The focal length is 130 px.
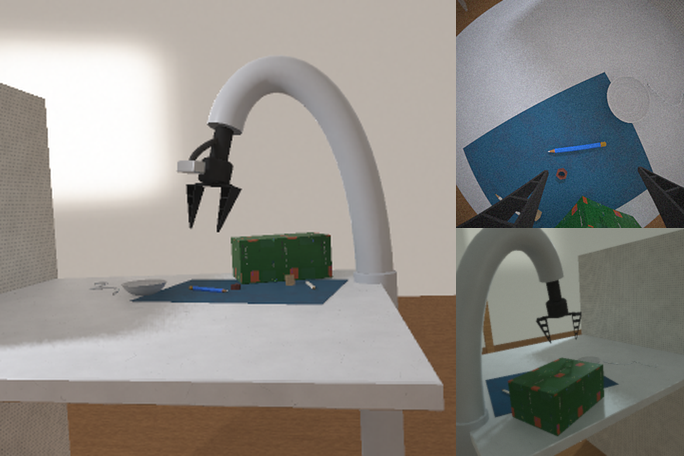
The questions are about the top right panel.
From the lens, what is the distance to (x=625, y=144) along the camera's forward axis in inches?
9.44

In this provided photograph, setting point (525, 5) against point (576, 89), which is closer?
point (576, 89)

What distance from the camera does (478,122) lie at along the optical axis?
0.25m

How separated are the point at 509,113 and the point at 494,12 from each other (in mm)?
366

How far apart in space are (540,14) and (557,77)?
8.39 inches

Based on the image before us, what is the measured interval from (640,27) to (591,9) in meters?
0.15

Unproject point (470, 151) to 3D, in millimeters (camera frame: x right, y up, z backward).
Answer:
(-243, -88, -241)

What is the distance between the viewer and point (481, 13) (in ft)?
4.24

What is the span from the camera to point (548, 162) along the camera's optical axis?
23.8 centimetres

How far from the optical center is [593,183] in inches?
9.12

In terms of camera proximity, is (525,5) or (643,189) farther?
(525,5)

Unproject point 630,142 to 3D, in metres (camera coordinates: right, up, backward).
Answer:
(0.122, -0.059, -0.240)

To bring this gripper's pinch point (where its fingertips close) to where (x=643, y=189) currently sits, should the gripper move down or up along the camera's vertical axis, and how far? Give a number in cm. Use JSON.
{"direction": "down", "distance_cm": 11.8}

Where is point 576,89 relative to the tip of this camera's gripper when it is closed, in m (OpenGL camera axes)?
(-0.010, 0.103, -0.142)

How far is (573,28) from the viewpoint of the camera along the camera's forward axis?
27.3 centimetres

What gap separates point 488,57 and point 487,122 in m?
0.17

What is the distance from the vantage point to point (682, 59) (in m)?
0.27

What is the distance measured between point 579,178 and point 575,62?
0.24 metres

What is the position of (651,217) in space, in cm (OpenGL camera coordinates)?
(20.9, -28.0, -21.6)

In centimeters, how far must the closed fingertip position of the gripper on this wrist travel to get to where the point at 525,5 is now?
46.1

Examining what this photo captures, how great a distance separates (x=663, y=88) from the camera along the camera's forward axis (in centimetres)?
25.4

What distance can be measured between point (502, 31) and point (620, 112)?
14.52 inches

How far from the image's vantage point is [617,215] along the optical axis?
0.20 metres
